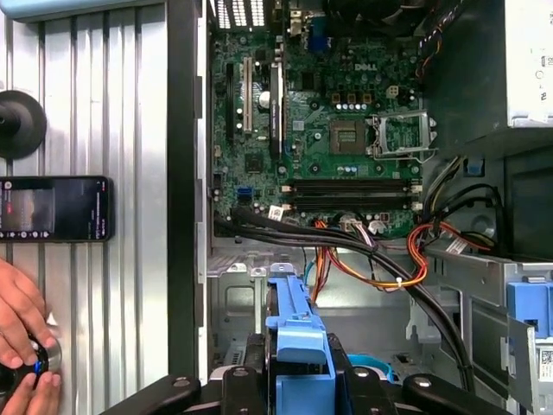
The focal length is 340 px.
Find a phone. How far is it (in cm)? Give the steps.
Location: (52, 207)
Edges: (57, 176), (57, 240)
Apparent size = 240 − 176 = 64 px
Actual size ≈ 7.6 cm
Depth = focal length × actual size / apparent size = 340 × 7.6 / 64 = 40.4 cm
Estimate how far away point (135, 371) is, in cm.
41.2
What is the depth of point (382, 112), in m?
0.403
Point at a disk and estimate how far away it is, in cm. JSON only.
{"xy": [294, 333], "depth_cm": 13.0}
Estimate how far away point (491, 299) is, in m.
0.271
